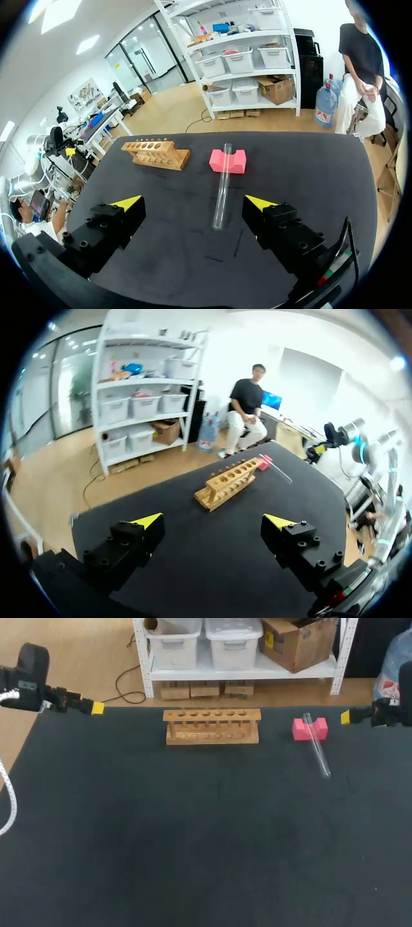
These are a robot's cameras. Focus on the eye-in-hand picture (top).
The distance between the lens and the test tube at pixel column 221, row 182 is 1 foot.
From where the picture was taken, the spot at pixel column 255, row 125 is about 5 feet away.
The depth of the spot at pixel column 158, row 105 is 10 feet.
